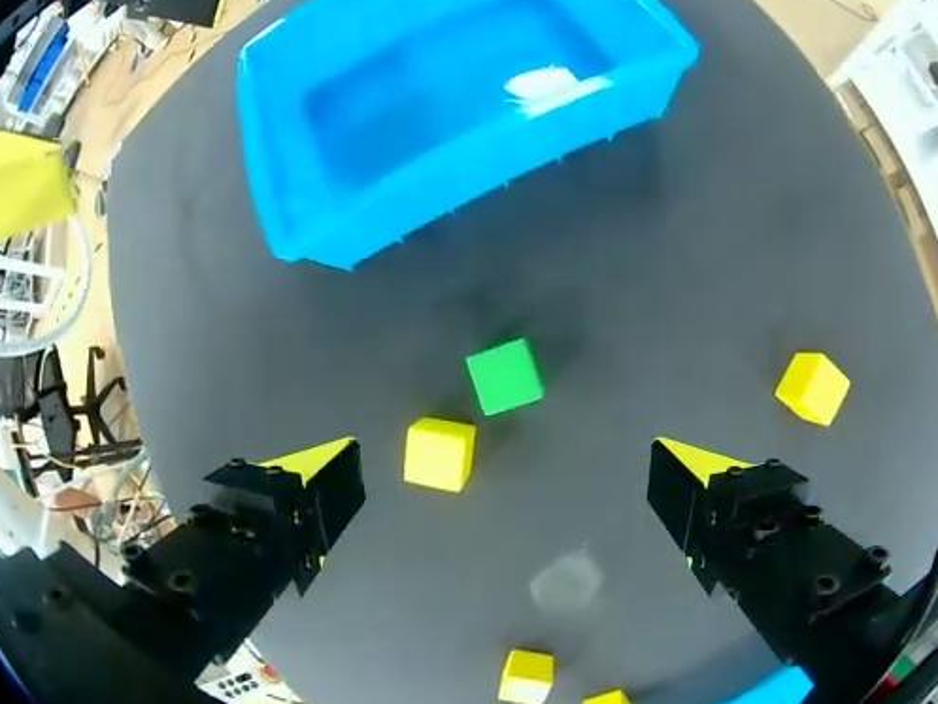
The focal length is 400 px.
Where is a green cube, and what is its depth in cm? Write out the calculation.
Pixel: (504, 376)
Edges: (475, 387), (534, 367)
Apparent size = sqrt((534 - 475)**2 + (387 - 367)**2) = 62 px
Physical size ~ 3.0 cm
Depth = focal length * physical size / apparent size = 400 * 3.0 / 62 = 19.4 cm
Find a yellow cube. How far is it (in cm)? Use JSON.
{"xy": [438, 459], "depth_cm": 18.3}
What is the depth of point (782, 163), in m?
0.209
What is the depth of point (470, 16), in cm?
23.4
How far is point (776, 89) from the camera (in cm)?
21.2
